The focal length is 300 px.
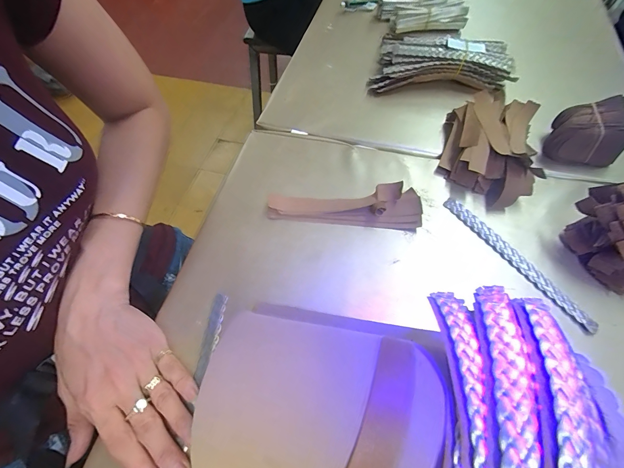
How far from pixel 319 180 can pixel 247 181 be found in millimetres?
86

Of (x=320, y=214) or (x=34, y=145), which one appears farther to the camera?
(x=320, y=214)

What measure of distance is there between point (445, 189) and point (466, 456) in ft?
0.89

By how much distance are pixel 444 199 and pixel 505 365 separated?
221 millimetres

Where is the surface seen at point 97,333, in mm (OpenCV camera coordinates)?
(-171, 79, 239)

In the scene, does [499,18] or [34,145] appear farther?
[499,18]

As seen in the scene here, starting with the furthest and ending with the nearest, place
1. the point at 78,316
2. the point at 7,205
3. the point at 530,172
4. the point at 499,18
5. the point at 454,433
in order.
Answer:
the point at 499,18, the point at 530,172, the point at 78,316, the point at 7,205, the point at 454,433

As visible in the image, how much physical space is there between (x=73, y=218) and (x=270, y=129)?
0.846 feet

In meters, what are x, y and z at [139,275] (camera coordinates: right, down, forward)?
(-0.186, 0.045, 0.323)

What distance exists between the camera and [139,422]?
0.22m

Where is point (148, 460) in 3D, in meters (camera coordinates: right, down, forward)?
(-0.118, 0.164, 0.216)

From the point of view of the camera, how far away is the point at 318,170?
365mm

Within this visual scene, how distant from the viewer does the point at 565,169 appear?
34.9cm

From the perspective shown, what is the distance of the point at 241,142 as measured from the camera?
1302mm

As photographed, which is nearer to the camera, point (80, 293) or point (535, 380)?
point (535, 380)

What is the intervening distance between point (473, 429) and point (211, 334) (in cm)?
21.0

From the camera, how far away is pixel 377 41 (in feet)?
1.55

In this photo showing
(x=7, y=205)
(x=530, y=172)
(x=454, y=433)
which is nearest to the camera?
(x=454, y=433)

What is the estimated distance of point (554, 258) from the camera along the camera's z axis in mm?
297

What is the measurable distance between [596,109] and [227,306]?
44.4 centimetres

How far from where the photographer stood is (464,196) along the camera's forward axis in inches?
13.13

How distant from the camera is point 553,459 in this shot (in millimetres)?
116

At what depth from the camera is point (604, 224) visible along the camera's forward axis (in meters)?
0.26
